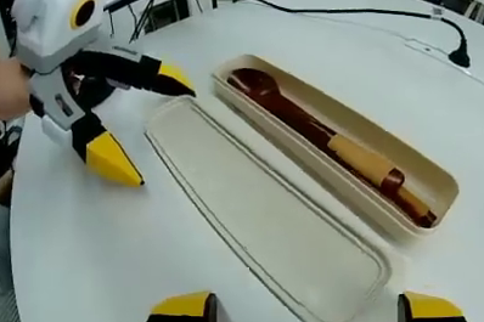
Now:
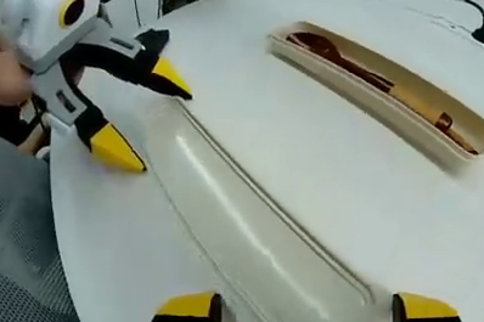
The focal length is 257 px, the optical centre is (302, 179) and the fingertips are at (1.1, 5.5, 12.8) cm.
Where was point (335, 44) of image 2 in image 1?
[277, 82]
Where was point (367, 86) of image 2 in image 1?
[301, 139]
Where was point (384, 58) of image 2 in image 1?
[332, 99]
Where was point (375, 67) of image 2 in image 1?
[322, 108]
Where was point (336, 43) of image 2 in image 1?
[279, 81]
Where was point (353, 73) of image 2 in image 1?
[287, 123]
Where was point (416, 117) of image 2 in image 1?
[354, 178]
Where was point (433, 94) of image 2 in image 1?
[386, 142]
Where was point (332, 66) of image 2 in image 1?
[267, 114]
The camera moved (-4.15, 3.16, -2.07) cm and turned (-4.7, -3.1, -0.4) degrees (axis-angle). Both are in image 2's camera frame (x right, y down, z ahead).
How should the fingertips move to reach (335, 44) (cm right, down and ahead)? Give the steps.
Match in image 1: (277, 82)
Lens distortion: too large to triangulate
Depth by eye ~ 23.3 cm
Right of the camera ~ 3.3 cm
Down from the camera ~ -13.6 cm
Offset = (right, down, depth) - fingertips = (3.3, -13.6, 23.3) - (1.1, 5.5, 12.8) = (2.2, -19.1, 10.5) cm
If I closed now, would that point be between the fingertips? no
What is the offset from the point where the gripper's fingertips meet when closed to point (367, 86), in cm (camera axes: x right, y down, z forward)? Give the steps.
Match in image 1: (301, 139)
Lens distortion: too large to triangulate
Depth by eye ~ 18.4 cm
Right of the camera ~ 5.0 cm
Down from the camera ~ -7.1 cm
Offset = (right, down, depth) - fingertips = (5.0, -7.1, 18.4) - (1.1, 5.5, 12.8) = (3.9, -12.6, 5.6) cm
If I closed now, would that point be between the fingertips? no
